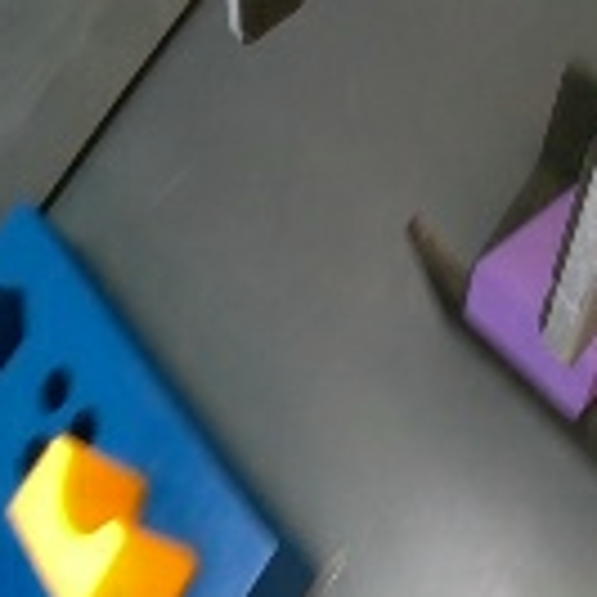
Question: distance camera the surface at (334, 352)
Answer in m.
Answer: Approximately 0.362 meters.

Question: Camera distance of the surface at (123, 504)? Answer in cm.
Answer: Approximately 31.0 centimeters.

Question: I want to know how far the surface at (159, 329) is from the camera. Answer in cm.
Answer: Approximately 41.0 centimeters.

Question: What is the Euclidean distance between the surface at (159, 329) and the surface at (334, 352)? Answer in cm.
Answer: Approximately 10.9 centimeters.

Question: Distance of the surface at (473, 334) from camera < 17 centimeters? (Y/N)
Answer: N.

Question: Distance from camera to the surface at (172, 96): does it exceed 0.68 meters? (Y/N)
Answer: N.

